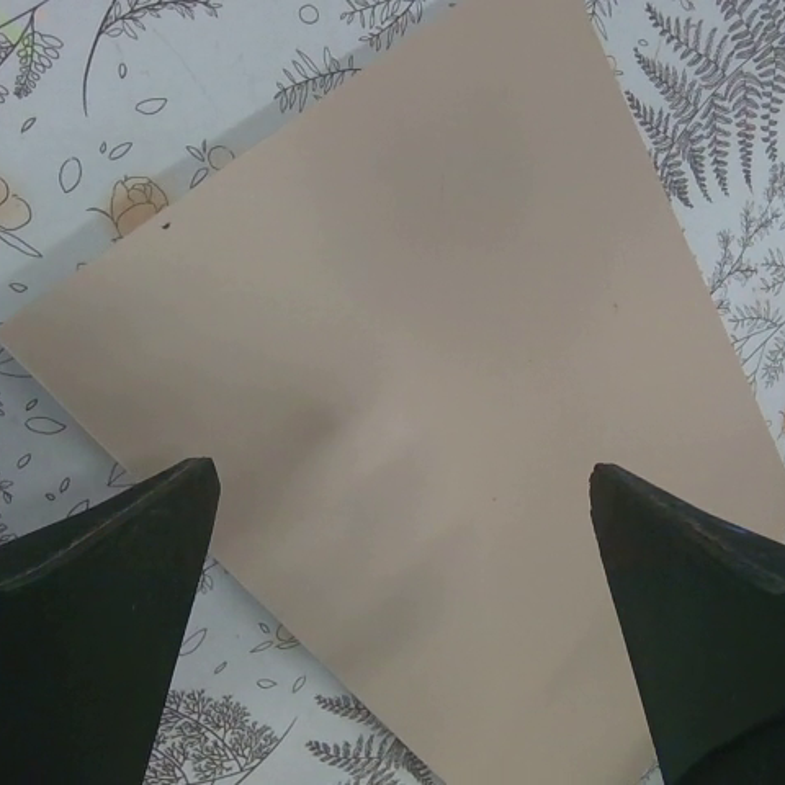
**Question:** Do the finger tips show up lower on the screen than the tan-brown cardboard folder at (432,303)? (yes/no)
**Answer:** Yes.

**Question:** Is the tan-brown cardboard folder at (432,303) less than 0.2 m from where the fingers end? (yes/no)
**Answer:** Yes.

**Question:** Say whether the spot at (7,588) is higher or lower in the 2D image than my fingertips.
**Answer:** Lower.

